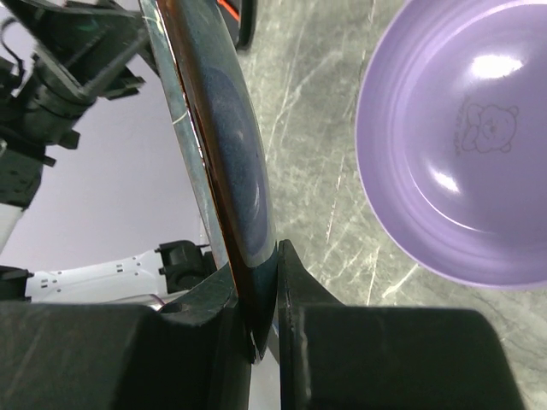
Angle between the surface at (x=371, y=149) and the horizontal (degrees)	51
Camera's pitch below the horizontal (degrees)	26
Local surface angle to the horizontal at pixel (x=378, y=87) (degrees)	50
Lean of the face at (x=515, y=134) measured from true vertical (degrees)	89
